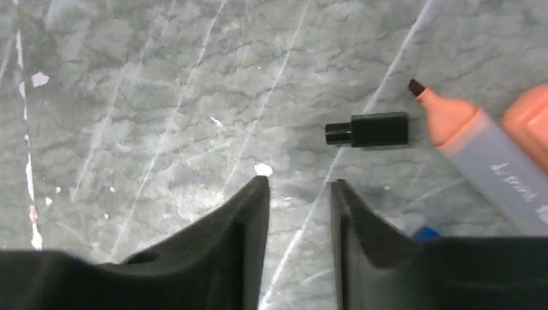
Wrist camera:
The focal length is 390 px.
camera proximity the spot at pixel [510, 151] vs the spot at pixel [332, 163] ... the spot at pixel [510, 151]
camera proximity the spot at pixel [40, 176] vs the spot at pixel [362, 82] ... the spot at pixel [362, 82]
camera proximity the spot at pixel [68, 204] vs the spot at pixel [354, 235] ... the spot at pixel [354, 235]
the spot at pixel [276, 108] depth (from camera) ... 17 cm
